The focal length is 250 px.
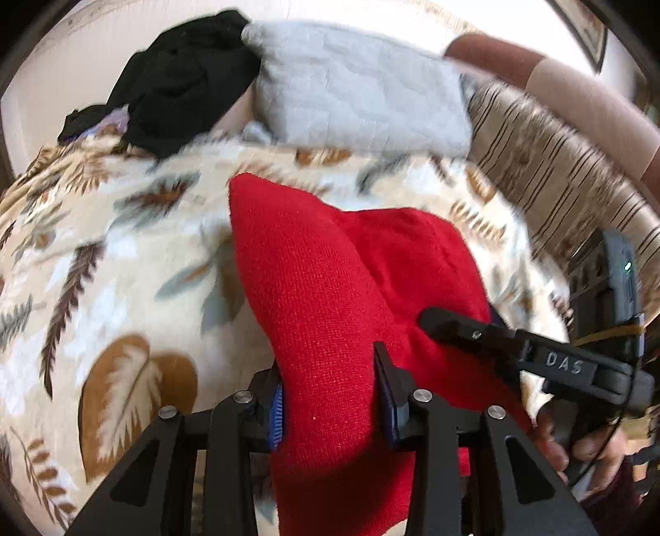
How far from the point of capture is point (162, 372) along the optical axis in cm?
17.5

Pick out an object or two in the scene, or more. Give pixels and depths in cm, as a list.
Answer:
- pillow [359,91]: 40.9 cm
- red garment [326,297]: 9.9 cm

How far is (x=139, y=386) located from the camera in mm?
159

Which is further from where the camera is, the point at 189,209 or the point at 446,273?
the point at 189,209

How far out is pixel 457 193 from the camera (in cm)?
47.3

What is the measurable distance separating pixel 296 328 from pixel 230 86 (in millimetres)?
582

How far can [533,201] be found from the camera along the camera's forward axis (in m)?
0.47

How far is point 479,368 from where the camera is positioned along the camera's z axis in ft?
0.43

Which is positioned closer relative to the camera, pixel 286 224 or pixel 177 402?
pixel 286 224

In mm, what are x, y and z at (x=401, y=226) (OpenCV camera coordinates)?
(57, -46, 191)

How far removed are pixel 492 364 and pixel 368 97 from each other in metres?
0.53

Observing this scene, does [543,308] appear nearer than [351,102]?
Yes

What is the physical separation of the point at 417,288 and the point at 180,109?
21.71 inches

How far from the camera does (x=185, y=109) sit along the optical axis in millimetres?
367

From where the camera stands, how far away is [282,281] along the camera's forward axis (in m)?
0.10

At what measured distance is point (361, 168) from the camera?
17.72 inches

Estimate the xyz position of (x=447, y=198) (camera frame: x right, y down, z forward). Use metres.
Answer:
(0.240, -0.173, 0.453)

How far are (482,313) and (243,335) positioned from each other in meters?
0.20
